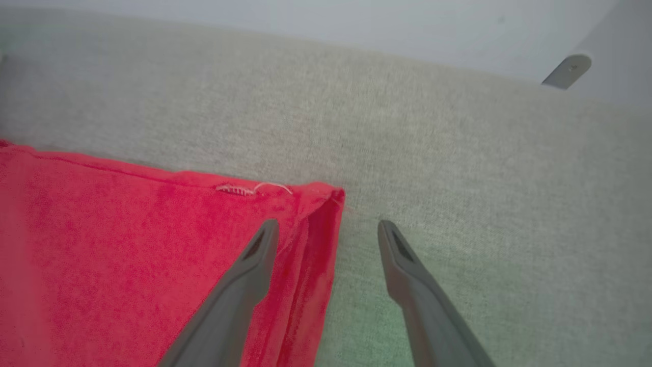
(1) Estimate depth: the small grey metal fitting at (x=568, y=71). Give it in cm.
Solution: Its depth is about 32.5 centimetres.
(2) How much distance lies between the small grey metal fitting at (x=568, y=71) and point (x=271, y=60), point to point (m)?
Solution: Roughly 0.394 metres.
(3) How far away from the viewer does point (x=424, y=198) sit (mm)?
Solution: About 153 millimetres from the camera.
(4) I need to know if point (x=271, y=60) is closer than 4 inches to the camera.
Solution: Nope.
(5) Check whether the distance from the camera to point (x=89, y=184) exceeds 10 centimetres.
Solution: Yep.
